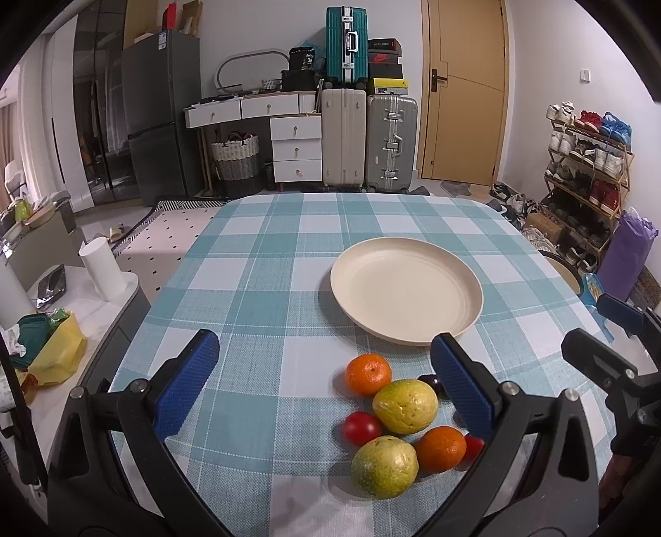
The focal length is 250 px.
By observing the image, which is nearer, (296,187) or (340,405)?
(340,405)

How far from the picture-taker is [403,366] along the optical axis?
0.717 feet

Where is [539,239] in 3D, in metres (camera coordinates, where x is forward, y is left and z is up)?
(1.006, -1.169, 0.105)

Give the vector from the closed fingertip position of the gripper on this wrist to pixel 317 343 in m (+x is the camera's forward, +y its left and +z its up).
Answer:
(0.115, 0.006, -0.050)

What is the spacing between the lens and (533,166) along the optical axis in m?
1.427

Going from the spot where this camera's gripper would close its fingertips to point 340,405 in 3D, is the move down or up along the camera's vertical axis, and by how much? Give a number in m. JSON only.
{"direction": "down", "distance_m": 0.089}

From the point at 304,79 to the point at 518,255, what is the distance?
1.541 metres

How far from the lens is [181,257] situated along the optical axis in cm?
112.9

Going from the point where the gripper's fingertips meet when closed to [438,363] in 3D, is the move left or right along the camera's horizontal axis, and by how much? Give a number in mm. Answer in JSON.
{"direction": "right", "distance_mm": 47}

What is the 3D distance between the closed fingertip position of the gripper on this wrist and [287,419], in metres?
0.112

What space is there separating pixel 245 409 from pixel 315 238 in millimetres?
284

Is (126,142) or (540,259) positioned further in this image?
(126,142)

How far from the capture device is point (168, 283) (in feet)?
1.032

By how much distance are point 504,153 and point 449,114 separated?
2.142 feet

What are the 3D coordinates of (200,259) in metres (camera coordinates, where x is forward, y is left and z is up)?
(0.365, 0.193, -0.001)

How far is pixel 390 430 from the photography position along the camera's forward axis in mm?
148

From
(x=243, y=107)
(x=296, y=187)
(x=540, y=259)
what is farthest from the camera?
(x=296, y=187)

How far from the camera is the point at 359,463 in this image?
0.390 ft

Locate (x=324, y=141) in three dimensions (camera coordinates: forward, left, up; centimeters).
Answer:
(151.1, -0.6, 74.7)

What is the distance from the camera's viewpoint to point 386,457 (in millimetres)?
114

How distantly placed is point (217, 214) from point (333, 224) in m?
0.246

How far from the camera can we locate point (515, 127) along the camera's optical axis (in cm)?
153.6

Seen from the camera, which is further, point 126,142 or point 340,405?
point 126,142

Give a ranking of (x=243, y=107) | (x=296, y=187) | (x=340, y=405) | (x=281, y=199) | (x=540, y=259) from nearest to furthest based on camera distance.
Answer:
(x=340, y=405) < (x=540, y=259) < (x=281, y=199) < (x=243, y=107) < (x=296, y=187)

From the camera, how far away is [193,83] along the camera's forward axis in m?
1.373

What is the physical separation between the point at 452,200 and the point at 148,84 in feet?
6.217

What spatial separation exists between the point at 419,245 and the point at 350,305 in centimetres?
15.3
